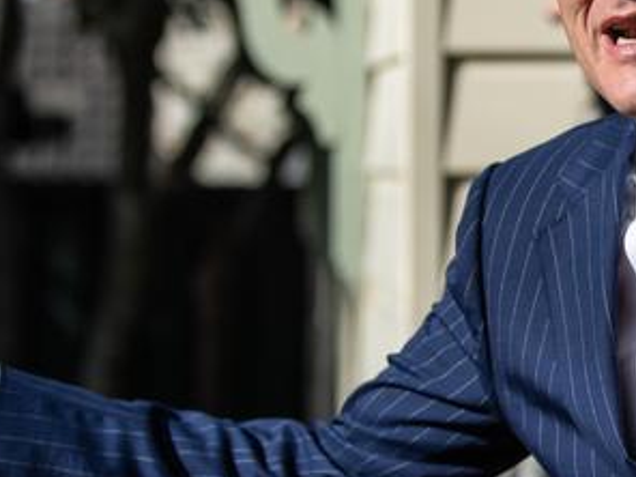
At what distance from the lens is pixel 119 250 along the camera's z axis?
799 centimetres

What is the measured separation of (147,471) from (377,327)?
110 inches

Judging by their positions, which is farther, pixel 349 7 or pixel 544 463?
pixel 349 7

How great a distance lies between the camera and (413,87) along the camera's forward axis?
4910 millimetres

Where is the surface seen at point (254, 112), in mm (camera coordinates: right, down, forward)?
(-445, -884, 17966)

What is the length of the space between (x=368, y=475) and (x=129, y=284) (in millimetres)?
5162

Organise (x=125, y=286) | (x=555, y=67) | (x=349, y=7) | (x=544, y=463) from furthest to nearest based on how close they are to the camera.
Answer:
(x=125, y=286) → (x=349, y=7) → (x=555, y=67) → (x=544, y=463)

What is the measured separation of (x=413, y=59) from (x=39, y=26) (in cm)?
1351

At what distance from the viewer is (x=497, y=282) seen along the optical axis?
9.26ft

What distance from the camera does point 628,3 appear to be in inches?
99.6

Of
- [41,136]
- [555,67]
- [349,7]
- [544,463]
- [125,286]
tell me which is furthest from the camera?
[41,136]

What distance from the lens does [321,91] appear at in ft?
19.0

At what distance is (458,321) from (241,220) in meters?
5.84

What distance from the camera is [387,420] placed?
2.87 m

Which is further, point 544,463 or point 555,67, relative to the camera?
point 555,67

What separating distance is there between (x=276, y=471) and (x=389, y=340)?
2.47m

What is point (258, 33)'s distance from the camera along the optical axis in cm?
565

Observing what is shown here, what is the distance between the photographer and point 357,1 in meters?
5.85

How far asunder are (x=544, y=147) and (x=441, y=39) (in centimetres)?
201

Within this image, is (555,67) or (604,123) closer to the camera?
(604,123)

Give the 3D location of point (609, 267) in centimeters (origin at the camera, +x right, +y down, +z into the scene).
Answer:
(31, 3, 266)

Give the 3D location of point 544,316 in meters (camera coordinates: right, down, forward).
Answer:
(0.24, 0.08, 2.72)

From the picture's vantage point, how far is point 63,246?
932 centimetres
